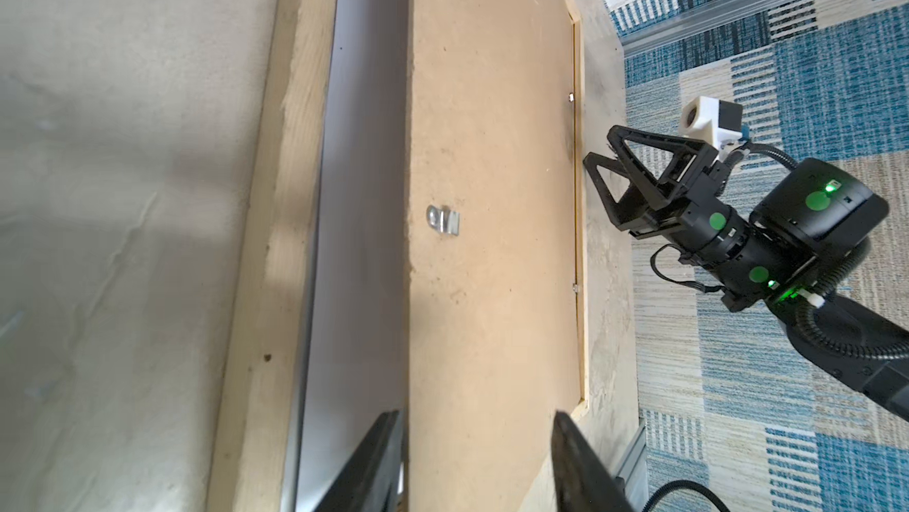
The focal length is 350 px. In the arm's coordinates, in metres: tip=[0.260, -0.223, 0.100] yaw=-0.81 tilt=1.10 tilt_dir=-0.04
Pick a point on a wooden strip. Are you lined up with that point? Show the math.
Wooden strip: pixel (255, 403)
Where the gripper would land if lowered straight down: (307, 393)
Error right in the image ≈ -0.021 m
Error up in the image ≈ 0.000 m
Image right, in the arm's axes = (cos(yaw), sin(yaw)) = (cos(-0.81), sin(-0.81)) = (0.689, -0.724)
Image up, in the arm's axes = (-sin(yaw), cos(yaw)) = (0.724, 0.689)
Move = error right * image right + error up * image up = -0.021 * (0.689, -0.724) + 0.000 * (0.724, 0.689) = (-0.014, 0.015) m
Goal = tip + move = (0.260, -0.223) + (-0.014, 0.015) = (0.246, -0.208) m
Length of the move = sqrt((-0.014)^2 + 0.015^2) = 0.021 m
Lined up (within 0.02 m)? 0.021 >= 0.02, so no
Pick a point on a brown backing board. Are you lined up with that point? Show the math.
Brown backing board: pixel (496, 356)
Where the gripper would land if lowered straight down: (307, 393)
Error right in the image ≈ 0.083 m
Error up in the image ≈ 0.008 m
Image right, in the arm's axes = (cos(yaw), sin(yaw)) = (cos(-0.81), sin(-0.81)) = (0.689, -0.724)
Image up, in the arm's axes = (-sin(yaw), cos(yaw)) = (0.724, 0.689)
Move = error right * image right + error up * image up = 0.083 * (0.689, -0.724) + 0.008 * (0.724, 0.689) = (0.063, -0.055) m
Goal = tip + move = (0.260, -0.223) + (0.063, -0.055) = (0.323, -0.278) m
Length of the move = sqrt(0.063^2 + (-0.055)^2) = 0.084 m
Lined up (within 0.02 m)? 0.084 >= 0.02, so no
